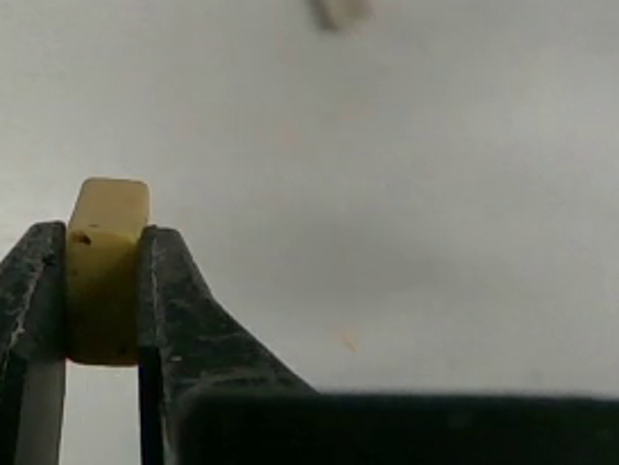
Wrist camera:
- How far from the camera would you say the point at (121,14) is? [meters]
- About 0.335m.
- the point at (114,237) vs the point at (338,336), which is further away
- The point at (338,336).
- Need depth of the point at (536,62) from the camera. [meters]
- About 0.464m.
